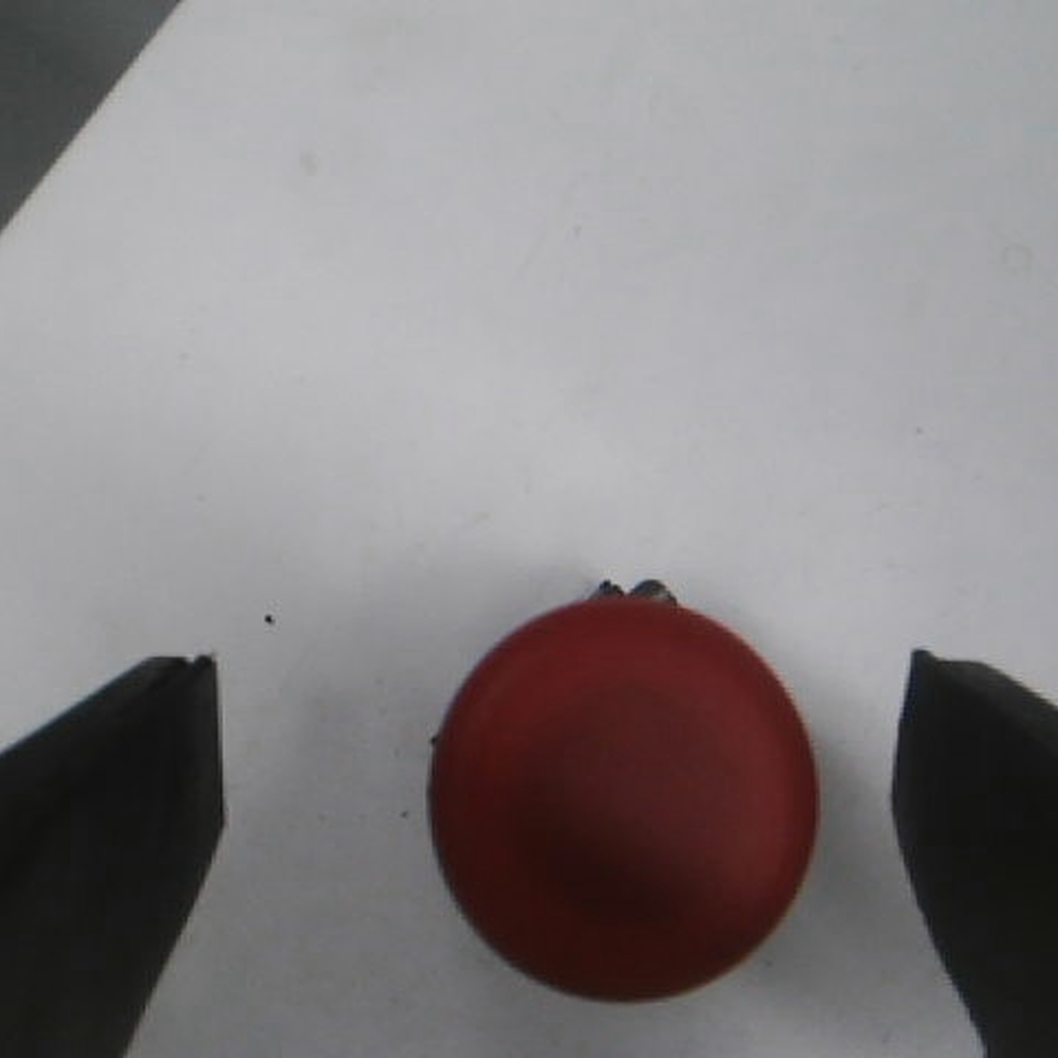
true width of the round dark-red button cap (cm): 3.8
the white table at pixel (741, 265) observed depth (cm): 19.3
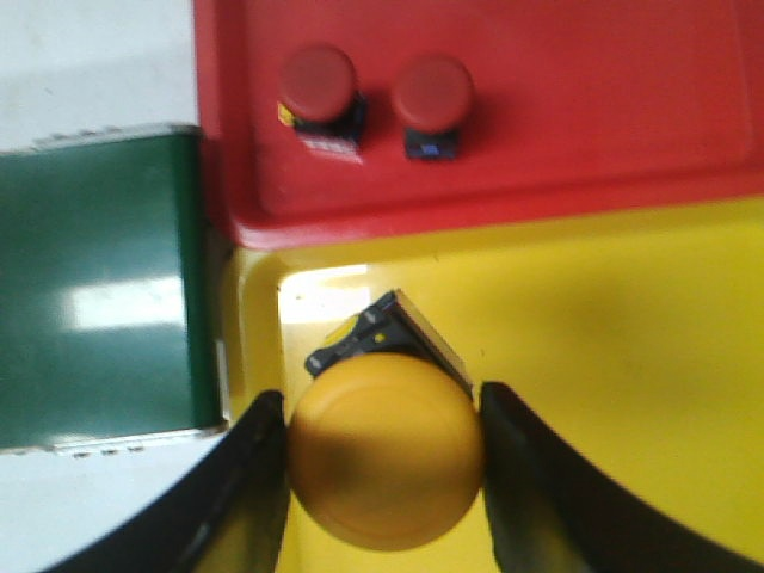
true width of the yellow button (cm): 2.9
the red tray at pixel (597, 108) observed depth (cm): 33.8
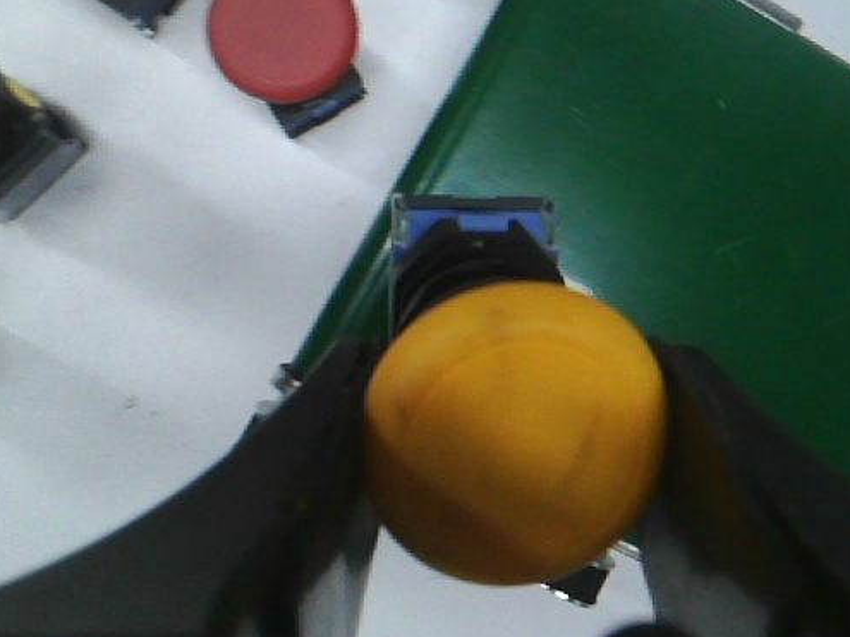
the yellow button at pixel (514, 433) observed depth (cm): 10.0
